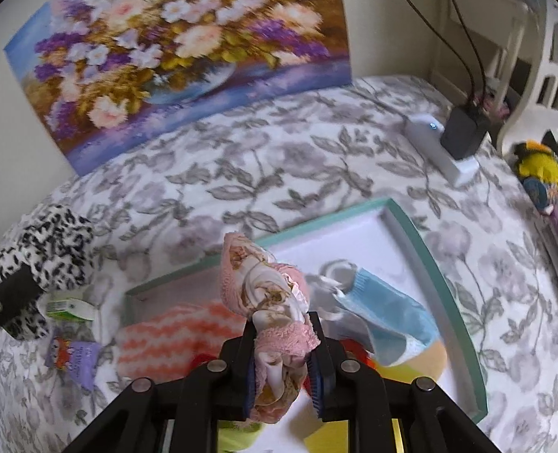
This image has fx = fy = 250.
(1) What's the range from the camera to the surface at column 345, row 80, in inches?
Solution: 15.4 in
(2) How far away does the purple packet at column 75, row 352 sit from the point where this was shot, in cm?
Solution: 19.7 cm
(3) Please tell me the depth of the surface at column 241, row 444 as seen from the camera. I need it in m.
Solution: 0.129 m
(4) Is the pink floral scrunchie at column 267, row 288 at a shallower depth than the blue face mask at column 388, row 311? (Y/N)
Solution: Y
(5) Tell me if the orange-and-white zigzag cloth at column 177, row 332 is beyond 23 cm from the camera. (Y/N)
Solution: N
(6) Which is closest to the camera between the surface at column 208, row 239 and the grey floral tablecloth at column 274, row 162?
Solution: The surface at column 208, row 239
